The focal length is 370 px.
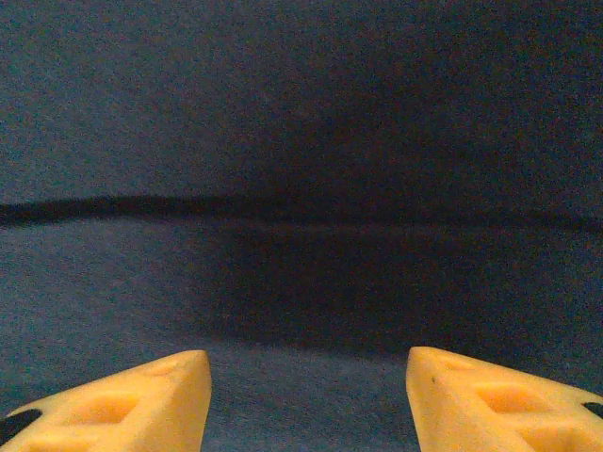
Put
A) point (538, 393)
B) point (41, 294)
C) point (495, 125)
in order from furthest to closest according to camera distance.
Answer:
point (41, 294)
point (495, 125)
point (538, 393)

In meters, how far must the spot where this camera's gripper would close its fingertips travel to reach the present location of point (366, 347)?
0.024

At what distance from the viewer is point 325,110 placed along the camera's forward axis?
101 millimetres

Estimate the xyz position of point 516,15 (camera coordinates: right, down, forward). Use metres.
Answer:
(0.054, -0.053, 0.092)

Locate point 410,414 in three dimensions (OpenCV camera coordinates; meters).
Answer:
(0.033, 0.059, 0.113)

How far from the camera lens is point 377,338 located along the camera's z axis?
0.360 ft

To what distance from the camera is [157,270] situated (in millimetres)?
114

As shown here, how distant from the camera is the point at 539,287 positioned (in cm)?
10.3

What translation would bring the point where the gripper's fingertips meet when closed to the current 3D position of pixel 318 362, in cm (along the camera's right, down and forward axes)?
(0.3, 0.6, 1.9)

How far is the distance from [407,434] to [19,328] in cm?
13.2

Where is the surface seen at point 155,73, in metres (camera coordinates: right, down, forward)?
(-0.042, -0.043, 0.104)

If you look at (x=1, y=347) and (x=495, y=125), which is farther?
(x=1, y=347)

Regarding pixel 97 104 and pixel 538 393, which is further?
pixel 97 104

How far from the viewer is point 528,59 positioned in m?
0.093

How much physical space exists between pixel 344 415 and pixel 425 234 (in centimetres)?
6.1

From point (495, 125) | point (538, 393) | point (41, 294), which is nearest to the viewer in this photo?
point (538, 393)

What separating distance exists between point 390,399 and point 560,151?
86 millimetres

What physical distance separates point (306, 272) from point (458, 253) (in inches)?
1.72

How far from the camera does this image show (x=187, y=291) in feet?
0.372

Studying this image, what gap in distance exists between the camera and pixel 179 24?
101 mm

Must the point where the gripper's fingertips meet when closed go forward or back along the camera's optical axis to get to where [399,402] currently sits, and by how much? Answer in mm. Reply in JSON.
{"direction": "forward", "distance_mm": 19}

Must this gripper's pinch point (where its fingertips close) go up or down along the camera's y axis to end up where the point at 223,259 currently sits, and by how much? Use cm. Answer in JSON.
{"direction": "up", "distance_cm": 2.5}

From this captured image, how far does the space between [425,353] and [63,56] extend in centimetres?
12.7

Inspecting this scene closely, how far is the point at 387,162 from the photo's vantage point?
101mm

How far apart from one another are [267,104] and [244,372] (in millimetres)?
81

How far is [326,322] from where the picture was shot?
0.111 meters
